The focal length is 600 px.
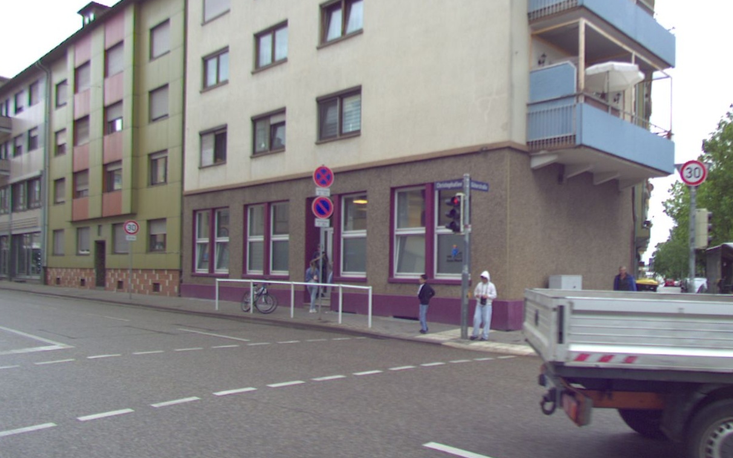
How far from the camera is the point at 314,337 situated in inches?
554

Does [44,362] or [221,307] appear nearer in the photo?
[44,362]

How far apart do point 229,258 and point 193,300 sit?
426cm

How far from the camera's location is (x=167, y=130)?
94.5 feet

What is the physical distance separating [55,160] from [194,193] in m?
18.5

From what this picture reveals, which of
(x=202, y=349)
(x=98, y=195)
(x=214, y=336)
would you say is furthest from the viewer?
(x=98, y=195)

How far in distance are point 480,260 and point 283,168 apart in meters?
9.32

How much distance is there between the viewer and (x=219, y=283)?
24692 mm

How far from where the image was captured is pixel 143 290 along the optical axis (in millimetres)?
30087

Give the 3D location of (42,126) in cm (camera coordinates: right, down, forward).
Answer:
(-2094, -640, 4272)

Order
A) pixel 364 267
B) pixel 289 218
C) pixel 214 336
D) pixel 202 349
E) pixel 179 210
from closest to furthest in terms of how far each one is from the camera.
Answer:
pixel 202 349 < pixel 214 336 < pixel 364 267 < pixel 289 218 < pixel 179 210

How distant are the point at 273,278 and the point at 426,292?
906cm

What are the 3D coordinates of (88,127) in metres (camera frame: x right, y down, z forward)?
(-15.33, -5.44, 36.21)

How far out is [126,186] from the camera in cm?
3103

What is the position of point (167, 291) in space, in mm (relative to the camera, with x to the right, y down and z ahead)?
(-8754, 2726, 28176)

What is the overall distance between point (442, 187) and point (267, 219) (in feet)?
27.1

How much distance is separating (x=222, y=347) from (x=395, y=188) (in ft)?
24.8

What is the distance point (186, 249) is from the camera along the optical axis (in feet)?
88.2

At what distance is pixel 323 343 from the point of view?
1272 cm

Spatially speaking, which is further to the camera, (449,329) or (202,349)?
(449,329)

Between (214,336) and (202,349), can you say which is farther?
(214,336)

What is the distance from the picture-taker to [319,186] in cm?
1700

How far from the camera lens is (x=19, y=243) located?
155 feet
